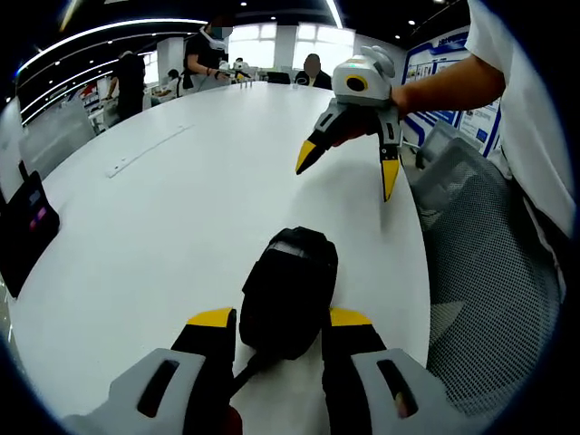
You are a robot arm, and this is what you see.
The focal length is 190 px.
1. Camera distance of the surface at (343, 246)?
21.3 cm.
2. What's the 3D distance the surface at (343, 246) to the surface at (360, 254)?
2.2 cm.
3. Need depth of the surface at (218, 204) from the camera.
24.5 cm.
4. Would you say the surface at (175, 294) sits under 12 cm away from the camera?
No.
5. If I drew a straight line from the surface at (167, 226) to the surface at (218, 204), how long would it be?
7.5 cm.
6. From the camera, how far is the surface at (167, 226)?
20.9 cm.
